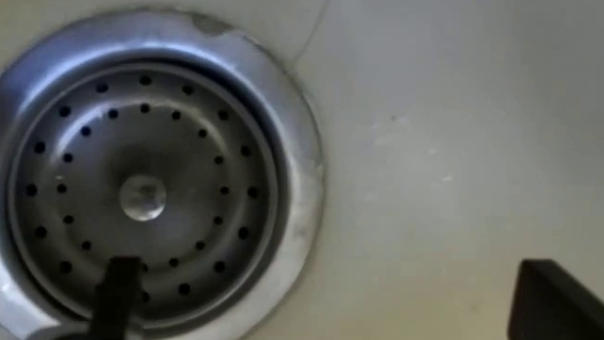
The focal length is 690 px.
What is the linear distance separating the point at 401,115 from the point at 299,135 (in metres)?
0.033

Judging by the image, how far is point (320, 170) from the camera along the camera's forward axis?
21.7cm

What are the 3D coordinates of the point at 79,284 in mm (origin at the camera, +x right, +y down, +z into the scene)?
(-66, 34, 198)

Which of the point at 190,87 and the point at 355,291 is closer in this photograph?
the point at 190,87

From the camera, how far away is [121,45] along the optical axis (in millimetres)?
183

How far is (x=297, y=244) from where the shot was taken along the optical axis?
0.721 ft

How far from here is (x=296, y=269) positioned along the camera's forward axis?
0.222m

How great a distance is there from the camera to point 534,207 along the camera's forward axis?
25.2 cm

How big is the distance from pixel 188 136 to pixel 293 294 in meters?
0.063

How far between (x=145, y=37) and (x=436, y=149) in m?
0.100

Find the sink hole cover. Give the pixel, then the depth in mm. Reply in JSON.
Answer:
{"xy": [163, 152], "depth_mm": 199}

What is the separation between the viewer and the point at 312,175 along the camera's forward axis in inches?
8.50

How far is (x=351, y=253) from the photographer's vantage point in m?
0.228

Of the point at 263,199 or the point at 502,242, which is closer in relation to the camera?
the point at 263,199

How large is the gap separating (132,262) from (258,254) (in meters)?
0.073

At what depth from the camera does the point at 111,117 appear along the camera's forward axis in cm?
18.9

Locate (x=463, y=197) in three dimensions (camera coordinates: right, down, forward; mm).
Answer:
(52, 9, 239)

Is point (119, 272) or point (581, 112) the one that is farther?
point (581, 112)
